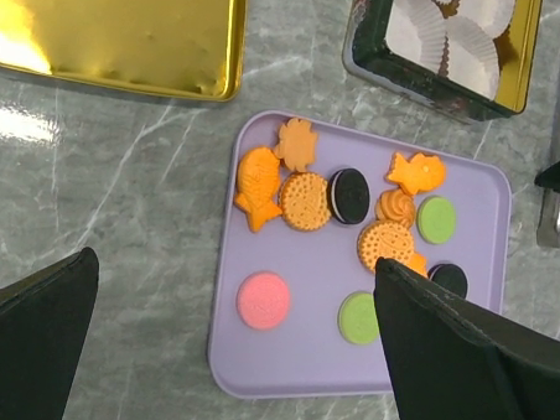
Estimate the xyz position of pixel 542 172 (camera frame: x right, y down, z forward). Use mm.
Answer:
(289, -41, 547)

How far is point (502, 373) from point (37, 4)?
0.336 m

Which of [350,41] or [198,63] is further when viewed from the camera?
[350,41]

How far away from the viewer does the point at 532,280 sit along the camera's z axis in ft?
1.774

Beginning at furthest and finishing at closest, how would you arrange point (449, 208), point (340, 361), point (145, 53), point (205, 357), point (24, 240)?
point (449, 208)
point (340, 361)
point (205, 357)
point (145, 53)
point (24, 240)

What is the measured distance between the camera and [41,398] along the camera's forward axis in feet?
0.358

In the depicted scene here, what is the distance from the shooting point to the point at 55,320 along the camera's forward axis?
0.380 ft

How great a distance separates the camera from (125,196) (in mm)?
333

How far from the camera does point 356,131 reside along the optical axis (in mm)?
411

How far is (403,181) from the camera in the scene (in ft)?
1.424

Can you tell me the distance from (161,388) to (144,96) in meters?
0.210

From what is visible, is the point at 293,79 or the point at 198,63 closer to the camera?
the point at 198,63

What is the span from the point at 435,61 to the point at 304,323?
0.260 m

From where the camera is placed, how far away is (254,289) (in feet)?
1.218

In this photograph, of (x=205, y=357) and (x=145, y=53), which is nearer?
(x=145, y=53)

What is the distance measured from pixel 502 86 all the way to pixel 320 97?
0.197m

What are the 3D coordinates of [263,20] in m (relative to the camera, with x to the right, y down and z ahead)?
(-0.014, -0.151, 0.384)

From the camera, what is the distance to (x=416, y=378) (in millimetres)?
112

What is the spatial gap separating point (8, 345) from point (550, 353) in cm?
9.8

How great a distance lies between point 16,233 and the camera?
0.300m

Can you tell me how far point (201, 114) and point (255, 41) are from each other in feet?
0.251

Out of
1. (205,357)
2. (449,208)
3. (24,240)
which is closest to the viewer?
(24,240)

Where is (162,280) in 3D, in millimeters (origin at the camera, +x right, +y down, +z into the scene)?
(-85, 51, 346)
